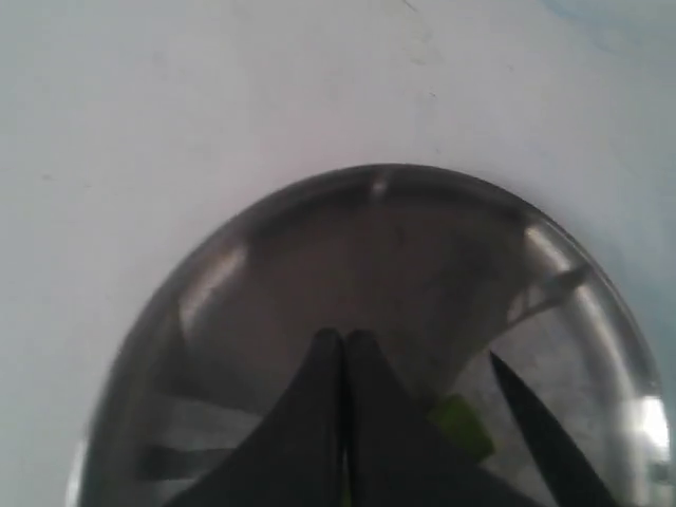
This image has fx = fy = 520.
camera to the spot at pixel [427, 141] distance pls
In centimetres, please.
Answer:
Looks like 29.5 cm.
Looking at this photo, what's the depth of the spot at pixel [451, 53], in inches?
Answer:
About 12.7 in from the camera.
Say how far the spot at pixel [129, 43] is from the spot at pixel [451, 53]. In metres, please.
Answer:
0.186 m
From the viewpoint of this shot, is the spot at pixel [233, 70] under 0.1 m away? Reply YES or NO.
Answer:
NO
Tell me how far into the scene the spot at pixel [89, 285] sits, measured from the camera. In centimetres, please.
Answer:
Depth: 21.3 cm.
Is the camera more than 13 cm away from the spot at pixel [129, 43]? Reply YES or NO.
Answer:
YES
